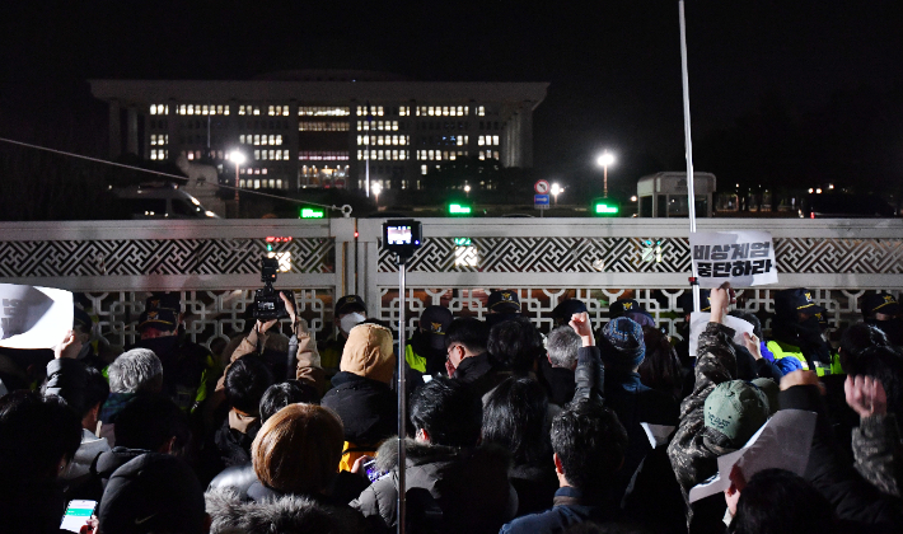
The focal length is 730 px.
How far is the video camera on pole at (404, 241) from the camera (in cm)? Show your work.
Edge pixels: (402, 219), (402, 259)
True size: about 20.6 cm
Size in the image = 259 - 219 = 40 px
Distance = focal length * true size / size in the image = 730 * 20.6 / 40 = 376.0 cm
